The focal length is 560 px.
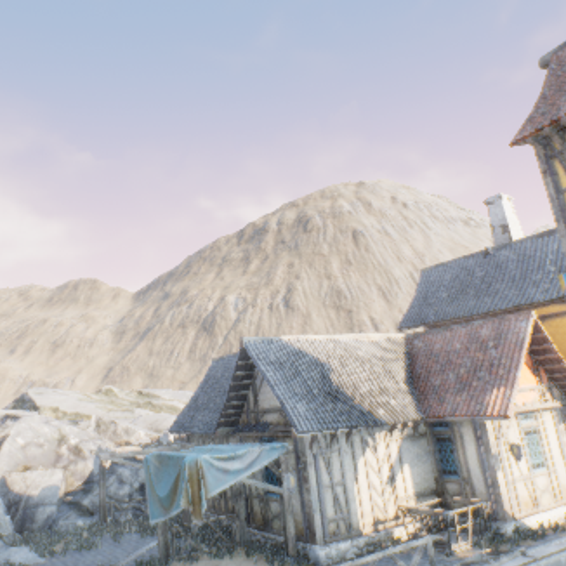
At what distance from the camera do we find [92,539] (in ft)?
71.3

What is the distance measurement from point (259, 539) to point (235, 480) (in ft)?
11.8

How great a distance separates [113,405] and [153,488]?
2362cm

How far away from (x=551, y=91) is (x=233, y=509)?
680 inches

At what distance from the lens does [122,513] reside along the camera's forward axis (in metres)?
23.8

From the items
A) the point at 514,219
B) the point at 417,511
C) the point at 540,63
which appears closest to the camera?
the point at 540,63

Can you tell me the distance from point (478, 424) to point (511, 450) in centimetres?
109

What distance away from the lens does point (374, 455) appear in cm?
1879

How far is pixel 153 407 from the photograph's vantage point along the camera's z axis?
40830 millimetres

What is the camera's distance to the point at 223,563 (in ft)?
56.9

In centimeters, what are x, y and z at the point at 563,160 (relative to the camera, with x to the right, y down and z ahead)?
(651, -295, 1351)

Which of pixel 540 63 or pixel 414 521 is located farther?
pixel 414 521

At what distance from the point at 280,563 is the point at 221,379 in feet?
31.8

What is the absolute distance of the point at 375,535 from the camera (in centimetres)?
1779

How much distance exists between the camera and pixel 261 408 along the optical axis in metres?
19.8

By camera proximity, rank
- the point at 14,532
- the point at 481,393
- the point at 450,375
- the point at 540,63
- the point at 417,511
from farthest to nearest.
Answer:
1. the point at 14,532
2. the point at 450,375
3. the point at 481,393
4. the point at 417,511
5. the point at 540,63

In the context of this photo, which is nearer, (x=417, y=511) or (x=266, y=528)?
(x=417, y=511)

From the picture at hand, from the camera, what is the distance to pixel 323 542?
56.0 feet

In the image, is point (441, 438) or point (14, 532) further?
point (14, 532)

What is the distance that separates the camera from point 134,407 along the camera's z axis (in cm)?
4082

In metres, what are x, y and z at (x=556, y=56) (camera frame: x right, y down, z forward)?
(7.48, -6.33, 15.49)

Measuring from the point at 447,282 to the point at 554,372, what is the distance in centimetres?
790

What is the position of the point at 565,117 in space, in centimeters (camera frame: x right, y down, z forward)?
(632, -382, 1290)
